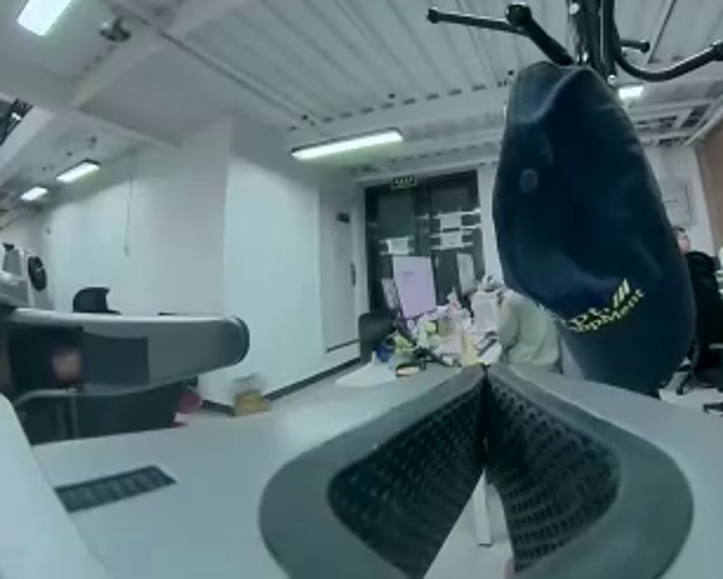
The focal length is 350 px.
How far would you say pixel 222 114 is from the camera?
3.562 metres

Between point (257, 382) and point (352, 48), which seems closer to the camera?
point (352, 48)

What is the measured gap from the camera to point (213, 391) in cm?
370.1

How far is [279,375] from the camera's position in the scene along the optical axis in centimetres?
408.8

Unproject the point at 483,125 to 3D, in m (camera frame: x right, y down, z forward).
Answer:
(1.319, -1.845, 3.576)

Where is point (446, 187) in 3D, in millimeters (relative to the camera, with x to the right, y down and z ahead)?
(1075, -1335, 4484)

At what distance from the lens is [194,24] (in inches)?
73.23

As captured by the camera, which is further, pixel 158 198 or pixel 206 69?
pixel 158 198

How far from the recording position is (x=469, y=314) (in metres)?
2.513

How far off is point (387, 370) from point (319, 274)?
122.85 inches

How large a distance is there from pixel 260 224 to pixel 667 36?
169.04 inches

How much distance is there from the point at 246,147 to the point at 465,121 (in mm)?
2413

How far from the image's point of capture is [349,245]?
524.2cm

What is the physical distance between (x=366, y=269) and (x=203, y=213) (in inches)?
92.01

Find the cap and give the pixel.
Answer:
(594,227)

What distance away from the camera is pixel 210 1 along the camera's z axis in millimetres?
1737

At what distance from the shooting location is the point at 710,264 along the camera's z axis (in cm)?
149.0

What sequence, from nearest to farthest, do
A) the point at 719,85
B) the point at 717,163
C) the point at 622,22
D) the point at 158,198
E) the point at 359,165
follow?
the point at 622,22 → the point at 719,85 → the point at 717,163 → the point at 158,198 → the point at 359,165
